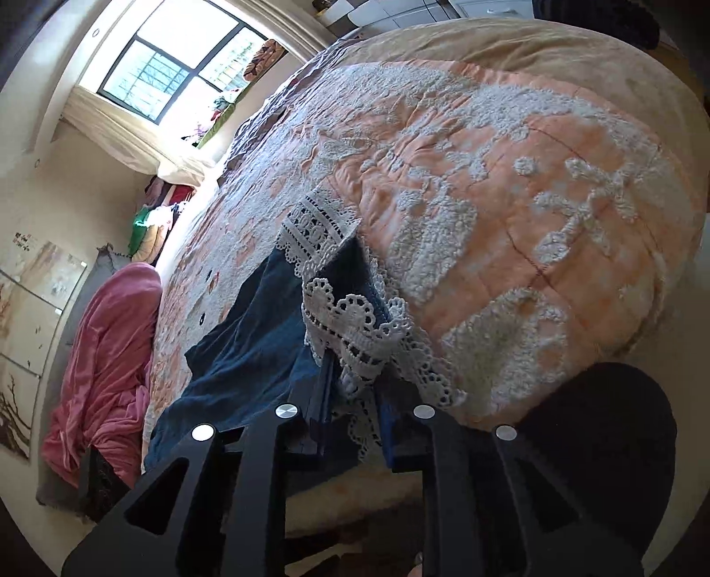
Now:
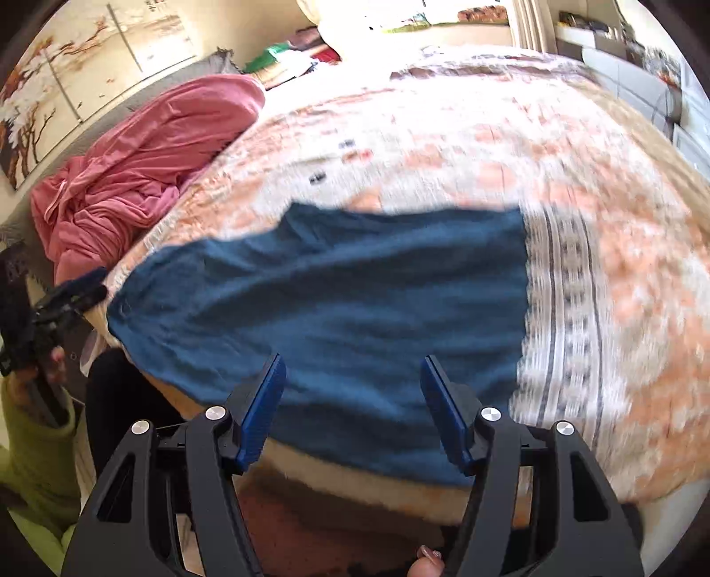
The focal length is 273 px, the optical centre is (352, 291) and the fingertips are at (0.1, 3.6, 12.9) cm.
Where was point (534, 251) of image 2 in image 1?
[293, 257]
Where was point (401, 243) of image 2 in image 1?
[236, 335]
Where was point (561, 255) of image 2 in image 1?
[308, 240]
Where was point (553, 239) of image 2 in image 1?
[296, 237]
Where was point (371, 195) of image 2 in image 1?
[226, 308]
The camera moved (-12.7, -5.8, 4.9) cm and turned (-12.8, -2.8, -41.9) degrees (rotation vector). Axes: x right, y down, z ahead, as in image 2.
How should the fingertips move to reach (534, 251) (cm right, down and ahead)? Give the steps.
Match in image 1: (293, 257)
Lens distortion: too large to triangulate
Estimated depth ≈ 16.3 cm
Right of the camera ≈ 13.1 cm
Down from the camera ≈ -2.9 cm
From the fingertips = (right, down, depth) - fingertips = (13.1, -2.9, 16.3) - (0.1, 3.6, 12.9) = (13.0, -6.5, 3.4) cm
Would closing now pinch that exact spot? no
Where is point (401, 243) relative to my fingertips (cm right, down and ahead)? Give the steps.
Match in image 1: (236, 335)
Lens distortion: too large to triangulate
Estimated depth ≈ 21.2 cm
Right of the camera ≈ 3.9 cm
Down from the camera ≈ -3.9 cm
From the fingertips = (right, down, depth) - fingertips = (3.9, -3.9, 21.2) - (0.1, 3.6, 12.9) = (3.8, -7.5, 8.3) cm
Would closing now pinch that exact spot? no
